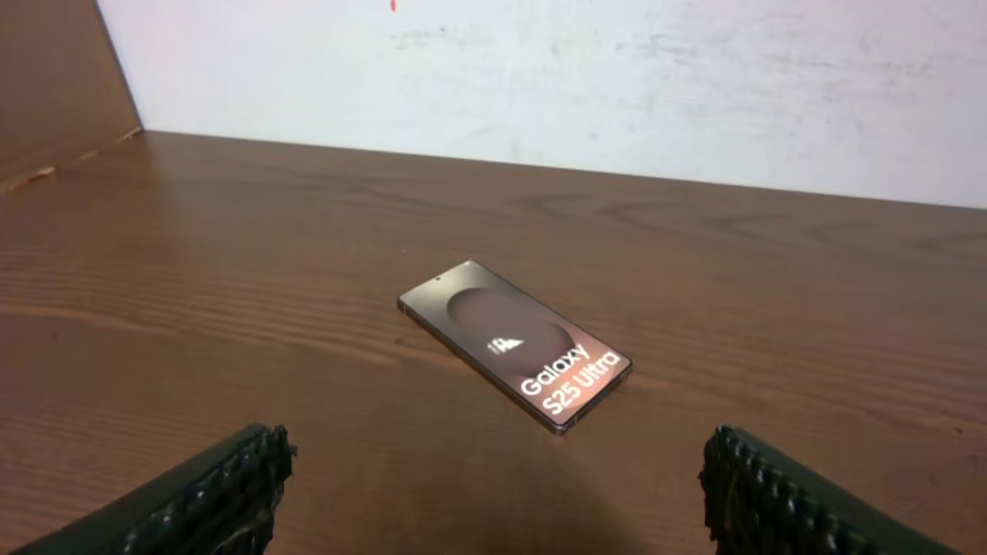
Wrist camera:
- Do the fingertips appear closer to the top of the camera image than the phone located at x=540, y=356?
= No.
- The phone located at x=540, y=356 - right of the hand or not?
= Yes.
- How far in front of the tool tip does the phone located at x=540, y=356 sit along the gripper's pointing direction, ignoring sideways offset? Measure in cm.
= 20.3
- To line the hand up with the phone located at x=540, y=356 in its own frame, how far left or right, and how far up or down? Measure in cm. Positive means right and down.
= [2.8, 12.0]
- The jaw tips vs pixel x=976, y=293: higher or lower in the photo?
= Lower.
